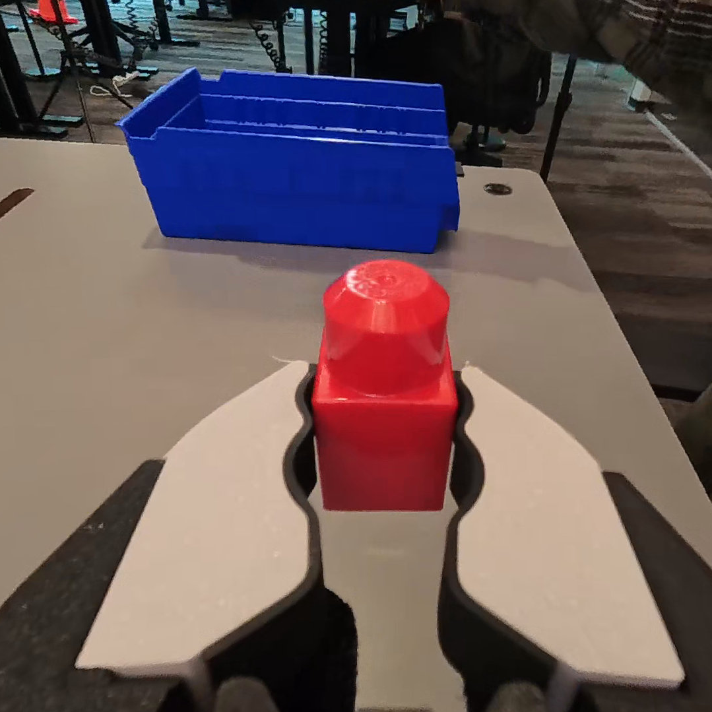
what is distance of the single red mega block located at column 382, row 416 to the camera
In cm, please.
Answer:
11.3 centimeters
what is distance of the grey table located at column 29, row 361 to the camera
In cm, please.
Answer:
39.1 centimeters
what is distance of the blue bin located at column 296, row 169 to the camera
In cm, please.
Answer:
47.8 centimeters
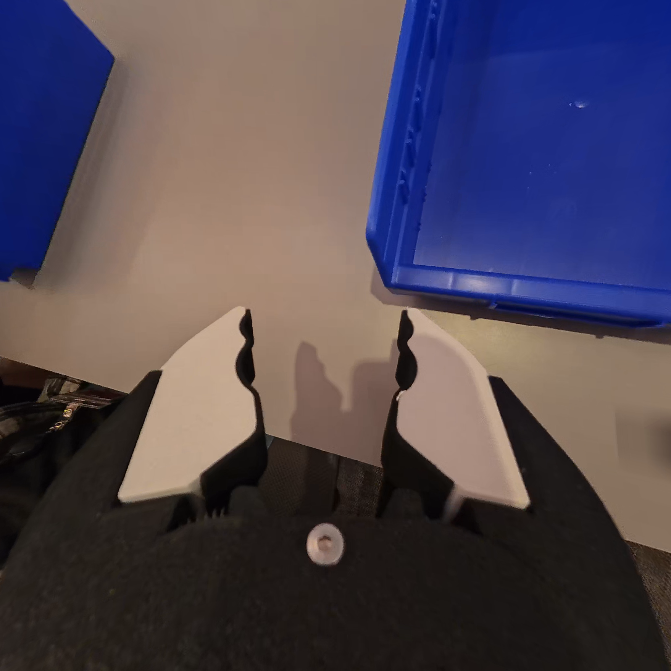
what is distance of the grey table located at column 239, row 144 to the camera
In cm, please.
Answer:
29.1 centimeters
what is distance of the empty blue bin located at column 397, row 219 to the camera
In cm, please.
Answer:
18.3 centimeters
what is distance of the surface at column 527, row 639 to the camera
In cm, please.
Answer:
4.2 centimeters
